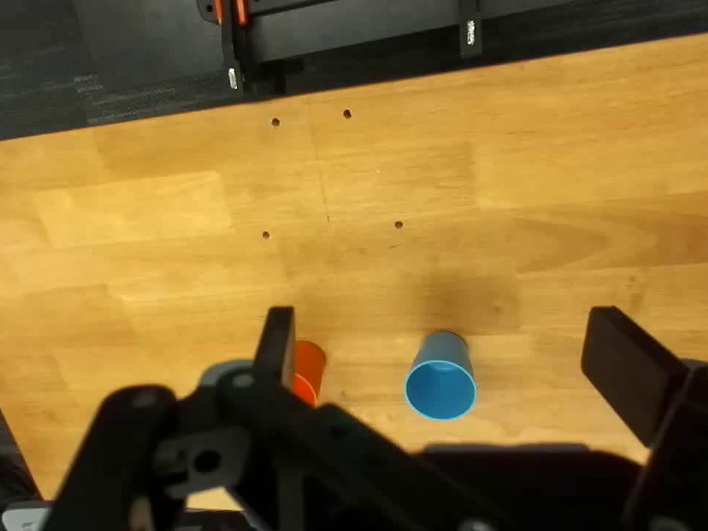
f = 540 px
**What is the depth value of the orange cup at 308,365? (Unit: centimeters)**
63.6

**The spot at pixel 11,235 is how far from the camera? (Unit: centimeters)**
72.6

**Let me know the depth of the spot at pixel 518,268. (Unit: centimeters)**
59.7

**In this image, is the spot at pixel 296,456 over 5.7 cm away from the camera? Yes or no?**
yes

